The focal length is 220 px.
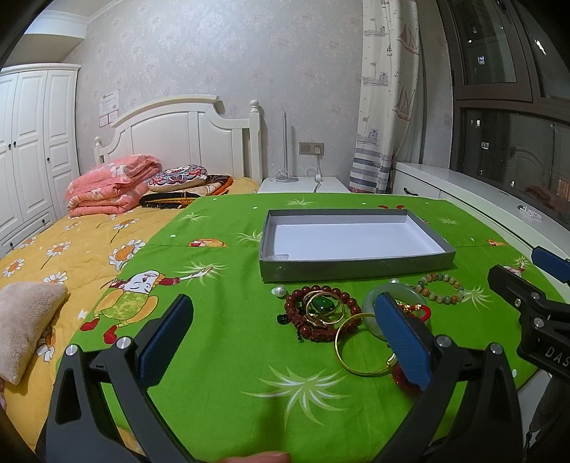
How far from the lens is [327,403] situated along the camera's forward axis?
0.134 m

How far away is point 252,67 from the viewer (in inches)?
47.55

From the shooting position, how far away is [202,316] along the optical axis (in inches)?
8.70

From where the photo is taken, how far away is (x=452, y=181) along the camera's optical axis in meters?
0.600

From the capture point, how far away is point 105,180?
1.042 m

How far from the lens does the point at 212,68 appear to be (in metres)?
1.200

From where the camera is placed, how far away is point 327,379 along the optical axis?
0.508 ft

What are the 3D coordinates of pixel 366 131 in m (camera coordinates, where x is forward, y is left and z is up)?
(1.127, -0.483, 0.601)

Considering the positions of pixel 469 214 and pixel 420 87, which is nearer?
pixel 469 214

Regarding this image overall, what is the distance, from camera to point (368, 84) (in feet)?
3.366

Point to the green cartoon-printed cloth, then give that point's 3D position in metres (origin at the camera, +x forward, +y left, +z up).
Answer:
(221,356), at (0.177, 0.059, -0.114)

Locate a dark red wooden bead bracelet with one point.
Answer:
[351, 301]

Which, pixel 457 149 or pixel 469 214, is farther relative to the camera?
pixel 457 149

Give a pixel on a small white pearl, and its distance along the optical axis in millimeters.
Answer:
[279,291], 249 millimeters

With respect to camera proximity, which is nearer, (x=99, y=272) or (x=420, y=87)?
(x=99, y=272)

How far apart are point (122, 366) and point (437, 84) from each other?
145.4cm

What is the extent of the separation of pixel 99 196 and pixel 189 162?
72.0cm

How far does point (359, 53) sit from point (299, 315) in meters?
1.744

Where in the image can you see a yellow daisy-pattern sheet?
(71, 245)

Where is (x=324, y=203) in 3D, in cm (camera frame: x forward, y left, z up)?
(54.0, -10.1, 7.7)

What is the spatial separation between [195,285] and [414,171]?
93.7 centimetres
